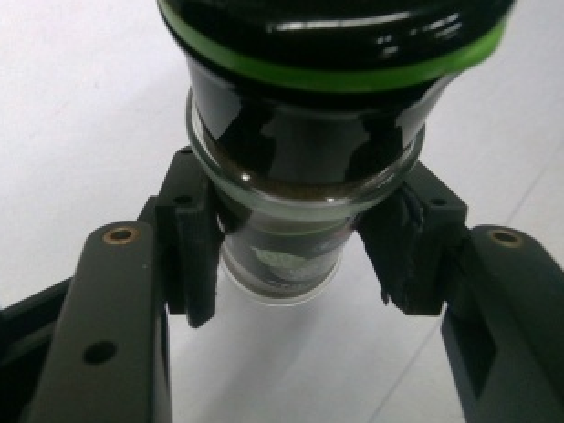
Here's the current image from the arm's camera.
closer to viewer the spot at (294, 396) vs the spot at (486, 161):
spot at (294, 396)
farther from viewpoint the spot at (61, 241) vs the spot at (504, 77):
spot at (504, 77)
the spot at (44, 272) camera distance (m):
0.16
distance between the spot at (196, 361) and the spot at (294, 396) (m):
0.04
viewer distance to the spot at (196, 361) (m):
0.15
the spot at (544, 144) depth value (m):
0.20
